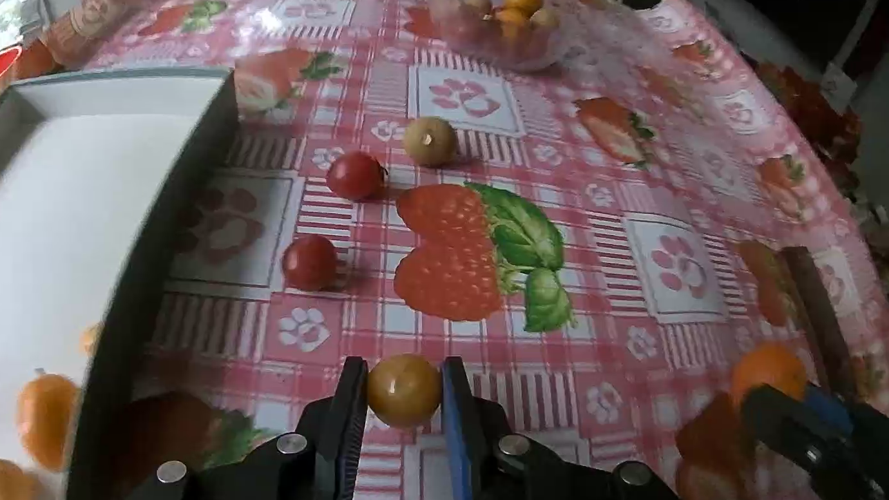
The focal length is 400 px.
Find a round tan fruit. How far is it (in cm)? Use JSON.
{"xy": [430, 138], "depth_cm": 19.1}
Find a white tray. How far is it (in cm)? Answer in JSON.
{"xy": [69, 176], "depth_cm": 16.8}
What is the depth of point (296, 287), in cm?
15.4
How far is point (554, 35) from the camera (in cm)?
26.4
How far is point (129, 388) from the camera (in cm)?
12.5
